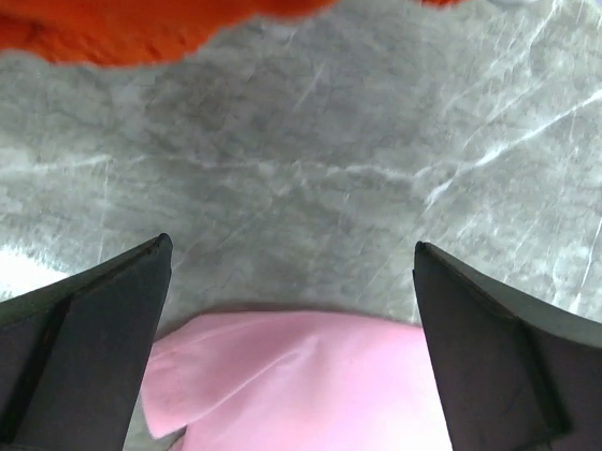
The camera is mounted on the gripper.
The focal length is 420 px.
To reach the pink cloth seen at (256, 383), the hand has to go left.
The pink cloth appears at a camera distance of nine inches.
